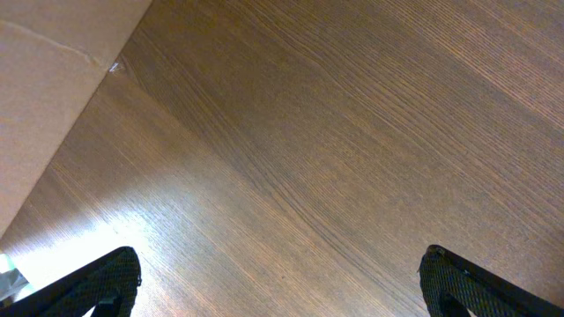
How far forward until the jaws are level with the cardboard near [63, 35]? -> That'd be 0.322 m.
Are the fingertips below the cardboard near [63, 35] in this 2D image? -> Yes.
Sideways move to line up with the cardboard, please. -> 0.281 m to the left, more or less.
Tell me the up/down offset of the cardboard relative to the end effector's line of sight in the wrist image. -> Estimate: 0.055 m up.
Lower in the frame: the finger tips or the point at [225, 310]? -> The point at [225, 310] is lower in the frame.
